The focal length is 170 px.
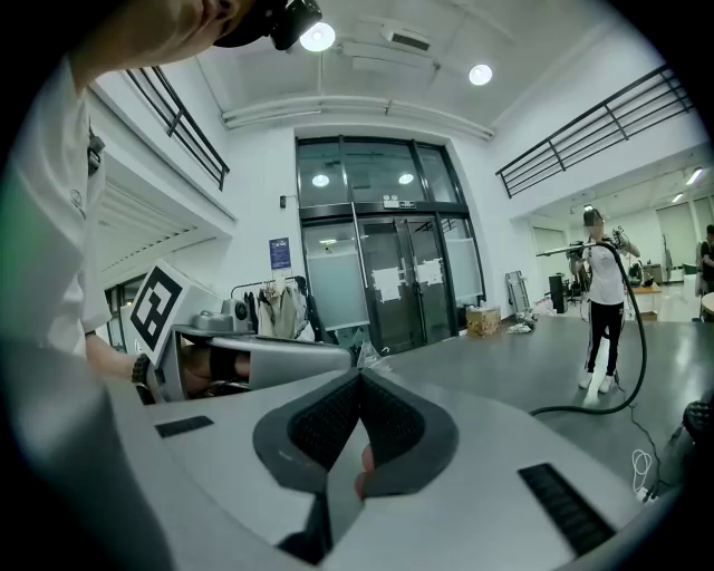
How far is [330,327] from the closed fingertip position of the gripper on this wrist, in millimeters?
2846

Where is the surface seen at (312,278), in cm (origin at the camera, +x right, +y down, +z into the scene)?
(-79.2, -13.2, 280.1)

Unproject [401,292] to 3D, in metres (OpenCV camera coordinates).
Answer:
(0.755, 0.123, 3.022)

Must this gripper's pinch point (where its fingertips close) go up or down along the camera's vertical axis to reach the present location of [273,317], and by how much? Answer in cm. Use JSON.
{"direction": "down", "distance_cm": 37.5}

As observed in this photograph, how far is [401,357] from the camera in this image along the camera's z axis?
2735 millimetres

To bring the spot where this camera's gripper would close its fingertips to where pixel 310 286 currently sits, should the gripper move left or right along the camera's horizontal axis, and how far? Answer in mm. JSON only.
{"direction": "left", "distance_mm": 821}

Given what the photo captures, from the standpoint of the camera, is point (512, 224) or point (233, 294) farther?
point (512, 224)

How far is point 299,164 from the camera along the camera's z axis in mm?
2822

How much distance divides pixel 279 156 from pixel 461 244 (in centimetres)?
401.1

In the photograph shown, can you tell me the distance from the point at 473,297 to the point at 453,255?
1035 mm

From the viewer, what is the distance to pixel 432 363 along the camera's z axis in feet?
7.58

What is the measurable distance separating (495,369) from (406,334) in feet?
5.27

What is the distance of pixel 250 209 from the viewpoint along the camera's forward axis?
2.34 m

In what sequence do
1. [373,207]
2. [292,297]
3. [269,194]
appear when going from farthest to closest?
[373,207] → [269,194] → [292,297]

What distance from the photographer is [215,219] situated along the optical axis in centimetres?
187.0

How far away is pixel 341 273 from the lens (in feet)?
9.46

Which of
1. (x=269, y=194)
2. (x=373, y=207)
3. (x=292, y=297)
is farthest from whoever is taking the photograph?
(x=373, y=207)

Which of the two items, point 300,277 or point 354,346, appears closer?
point 300,277

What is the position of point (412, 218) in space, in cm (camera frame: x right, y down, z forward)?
(103.3, -133.9, 310.8)

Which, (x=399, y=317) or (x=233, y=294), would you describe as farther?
(x=399, y=317)

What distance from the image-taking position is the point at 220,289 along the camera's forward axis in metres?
2.21

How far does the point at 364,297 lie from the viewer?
2936mm

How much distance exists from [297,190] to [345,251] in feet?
4.70

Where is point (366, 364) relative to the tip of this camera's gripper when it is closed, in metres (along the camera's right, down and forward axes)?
(0.113, 1.162, 2.379)

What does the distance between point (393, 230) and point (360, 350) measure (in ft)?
7.32

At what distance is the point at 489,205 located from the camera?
3.13 m

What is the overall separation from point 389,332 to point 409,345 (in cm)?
47.7
